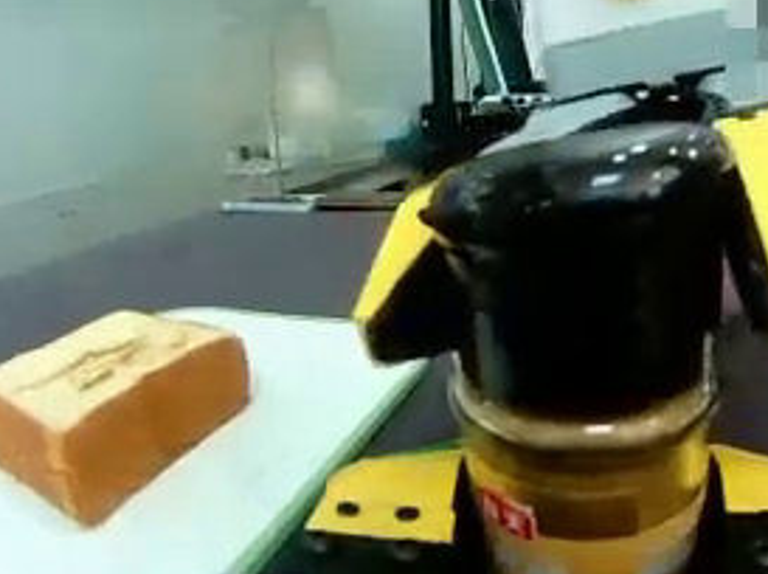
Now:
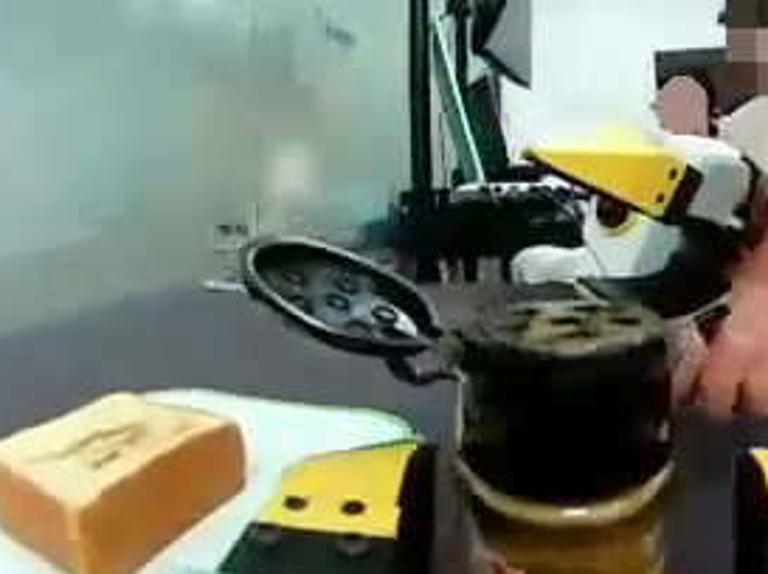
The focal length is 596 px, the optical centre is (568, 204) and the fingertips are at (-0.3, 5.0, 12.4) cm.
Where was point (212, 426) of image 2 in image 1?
[212, 339]
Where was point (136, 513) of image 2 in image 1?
[126, 436]
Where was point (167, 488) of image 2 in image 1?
[160, 407]
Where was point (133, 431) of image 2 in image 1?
[128, 349]
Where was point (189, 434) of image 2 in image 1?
[187, 349]
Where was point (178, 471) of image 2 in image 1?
[173, 388]
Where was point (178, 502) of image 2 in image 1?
[173, 423]
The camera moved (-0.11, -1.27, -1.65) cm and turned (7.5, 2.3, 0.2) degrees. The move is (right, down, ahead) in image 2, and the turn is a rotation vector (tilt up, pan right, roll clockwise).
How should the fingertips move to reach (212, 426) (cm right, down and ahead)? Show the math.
In image 1: (212, 339)
Lens distortion: too large to triangulate
Depth by eye ≈ 20.5 cm
Right of the camera ≈ -15.0 cm
Down from the camera ≈ 9.3 cm
Offset = (right, down, depth) − fingertips = (-15.0, 9.3, 20.5) − (-0.3, 5.0, 12.4) = (-14.7, 4.3, 8.1) cm
If I closed now, would that point be between the fingertips? no
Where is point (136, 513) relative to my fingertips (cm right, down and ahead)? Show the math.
In image 1: (126, 436)
Lens distortion: too large to triangulate
Depth by eye ≈ 14.8 cm
Right of the camera ≈ -15.4 cm
Down from the camera ≈ 11.0 cm
Offset = (right, down, depth) − fingertips = (-15.4, 11.0, 14.8) − (-0.3, 5.0, 12.4) = (-15.1, 6.0, 2.4) cm
If I closed now, would that point be between the fingertips? no
